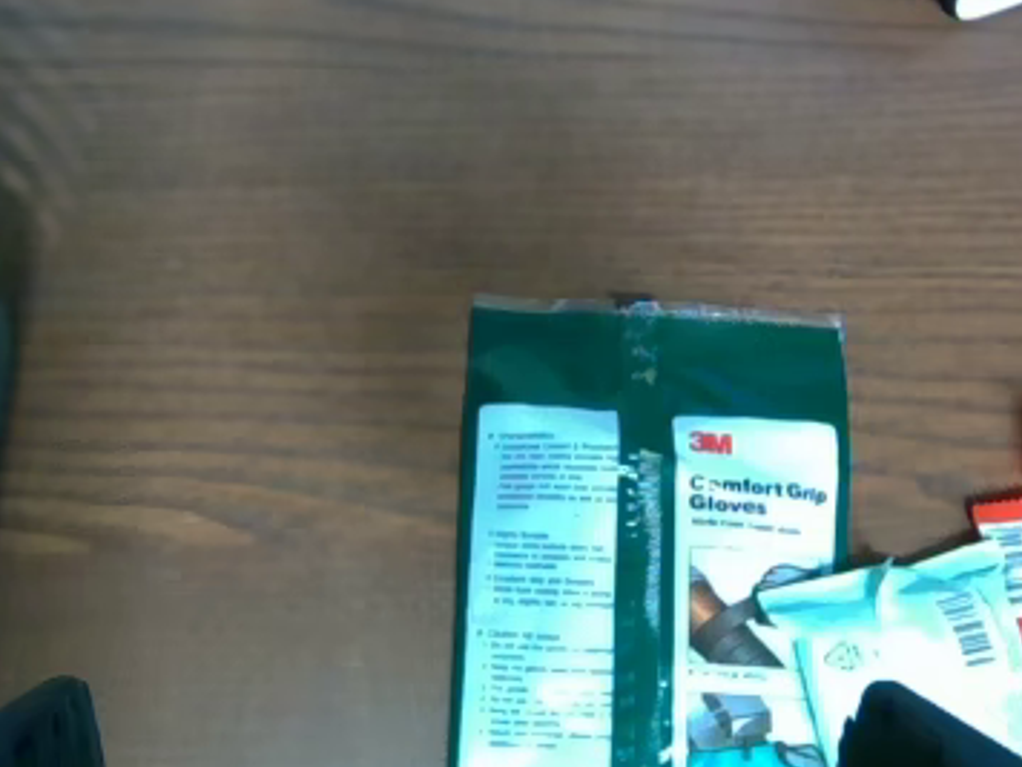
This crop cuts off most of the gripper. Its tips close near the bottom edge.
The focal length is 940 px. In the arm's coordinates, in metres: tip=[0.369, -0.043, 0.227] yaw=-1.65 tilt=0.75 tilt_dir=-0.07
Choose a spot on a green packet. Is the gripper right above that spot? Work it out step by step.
Green packet: pixel (658, 443)
Where the gripper would land: (459, 697)
Error right in the image ≈ 0.069 m
Error up in the image ≈ 0.087 m
Image right, in the arm's axes = (cos(yaw), sin(yaw)) = (cos(-1.65), sin(-1.65)) = (-0.079, -0.997)
Image up, in the arm's axes = (-sin(yaw), cos(yaw)) = (0.997, -0.079)
Move = error right × image right + error up × image up = 0.069 × (-0.079, -0.997) + 0.087 × (0.997, -0.079) = (0.081, -0.076) m
New position = tip + move = (0.369, -0.043) + (0.081, -0.076) = (0.450, -0.119) m
Distance to move = √(0.081² + (-0.076)²) = 0.111 m
Lined up (within 0.02 m)? 0.111 ≥ 0.02, so no
